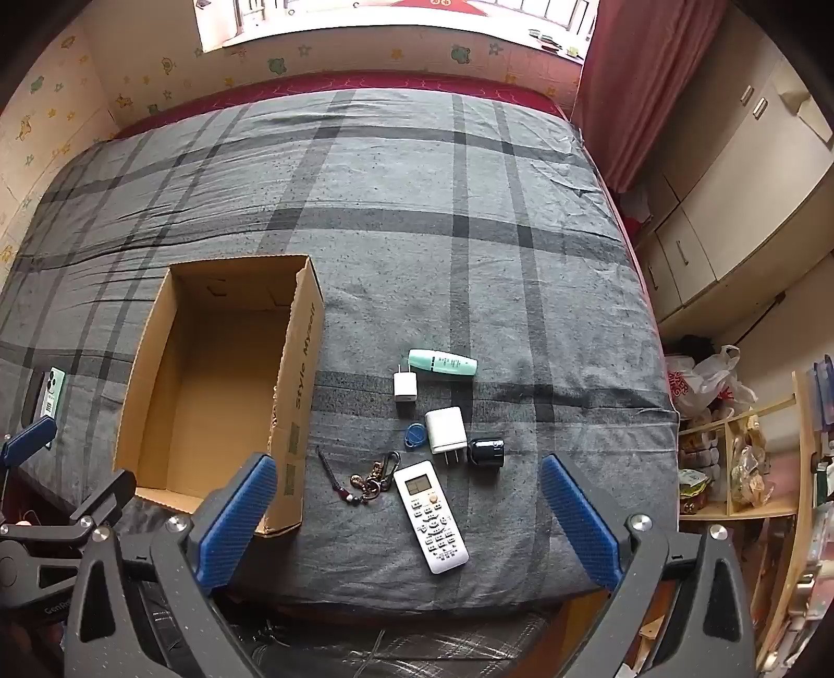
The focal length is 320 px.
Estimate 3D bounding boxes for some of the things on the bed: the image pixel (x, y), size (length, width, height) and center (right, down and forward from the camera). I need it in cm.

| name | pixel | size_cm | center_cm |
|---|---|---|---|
| white remote control | [437, 531] | [13.6, 4.7, 1.7] | [1.8, 20.7, 33.3] |
| black cylindrical object | [481, 452] | [4.2, 3.5, 3.0] | [8.1, 13.6, 36.2] |
| mint green tube | [429, 360] | [8.8, 2.4, 1.7] | [3.3, 3.2, 41.4] |

